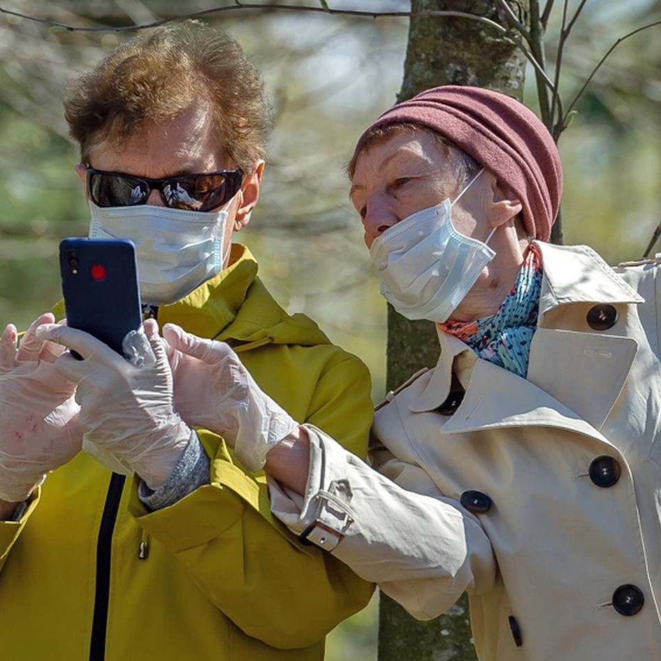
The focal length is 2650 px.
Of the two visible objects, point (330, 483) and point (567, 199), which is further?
point (567, 199)

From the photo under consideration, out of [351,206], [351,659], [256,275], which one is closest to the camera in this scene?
[256,275]

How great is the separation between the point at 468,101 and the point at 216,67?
0.57 m

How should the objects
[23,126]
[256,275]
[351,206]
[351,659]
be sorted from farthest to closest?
[351,659] > [23,126] > [351,206] > [256,275]

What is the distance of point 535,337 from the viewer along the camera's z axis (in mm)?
5378

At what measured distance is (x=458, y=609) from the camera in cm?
645

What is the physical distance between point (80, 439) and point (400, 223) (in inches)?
34.0

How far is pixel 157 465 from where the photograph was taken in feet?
15.3

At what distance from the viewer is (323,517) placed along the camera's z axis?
4.73 metres

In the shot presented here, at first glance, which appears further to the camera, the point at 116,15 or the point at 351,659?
the point at 351,659

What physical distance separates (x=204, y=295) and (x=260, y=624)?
2.97 ft

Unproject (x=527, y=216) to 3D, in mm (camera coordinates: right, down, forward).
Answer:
(418, -243, 5636)

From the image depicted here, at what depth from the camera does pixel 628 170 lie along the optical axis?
30.6 metres

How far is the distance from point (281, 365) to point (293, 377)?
0.07 m

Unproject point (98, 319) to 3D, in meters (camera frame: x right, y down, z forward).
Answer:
(-0.40, -0.02, 4.61)

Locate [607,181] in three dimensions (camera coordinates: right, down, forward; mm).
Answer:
(3171, -1708, 30400)

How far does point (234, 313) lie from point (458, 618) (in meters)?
1.23

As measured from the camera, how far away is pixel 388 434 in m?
5.52

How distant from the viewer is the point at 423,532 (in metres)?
4.87

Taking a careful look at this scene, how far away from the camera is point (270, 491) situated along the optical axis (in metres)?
4.82

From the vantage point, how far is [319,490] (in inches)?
186

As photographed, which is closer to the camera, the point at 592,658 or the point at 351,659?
the point at 592,658

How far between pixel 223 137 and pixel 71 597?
3.74 ft
